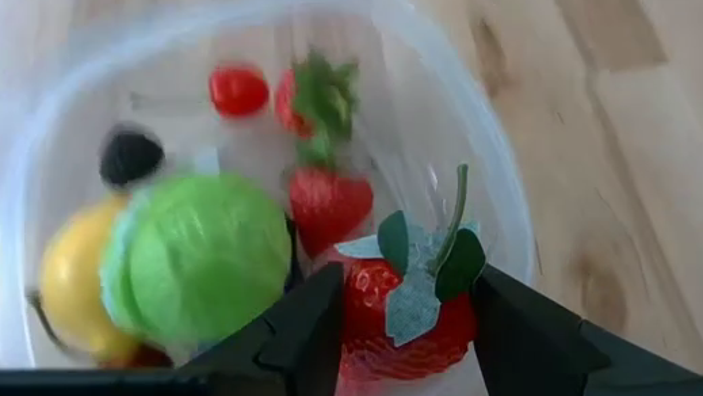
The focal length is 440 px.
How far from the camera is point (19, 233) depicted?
0.654 ft

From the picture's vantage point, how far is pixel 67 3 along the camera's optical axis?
0.24 m

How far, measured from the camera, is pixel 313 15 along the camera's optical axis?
22.6cm

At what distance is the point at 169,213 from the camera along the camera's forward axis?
135 millimetres

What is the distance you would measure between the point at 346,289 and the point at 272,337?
0.098ft

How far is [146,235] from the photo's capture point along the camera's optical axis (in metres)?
0.13

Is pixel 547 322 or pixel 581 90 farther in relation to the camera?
pixel 581 90

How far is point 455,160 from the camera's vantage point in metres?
0.19

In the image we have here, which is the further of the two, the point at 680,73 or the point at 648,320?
the point at 680,73

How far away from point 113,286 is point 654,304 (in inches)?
7.42

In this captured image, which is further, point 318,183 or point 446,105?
point 446,105

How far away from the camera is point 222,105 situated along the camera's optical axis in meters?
0.19

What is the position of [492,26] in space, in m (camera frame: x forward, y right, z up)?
(0.214, 0.070, 0.085)

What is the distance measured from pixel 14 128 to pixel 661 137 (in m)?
0.30

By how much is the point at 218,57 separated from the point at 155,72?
0.03 meters

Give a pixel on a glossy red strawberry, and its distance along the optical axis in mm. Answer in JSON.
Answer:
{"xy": [398, 316], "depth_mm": 89}

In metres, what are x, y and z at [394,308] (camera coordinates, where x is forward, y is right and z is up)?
(0.089, 0.009, -0.023)

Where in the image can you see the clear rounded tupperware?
[507,193]

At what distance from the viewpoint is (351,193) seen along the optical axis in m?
0.16
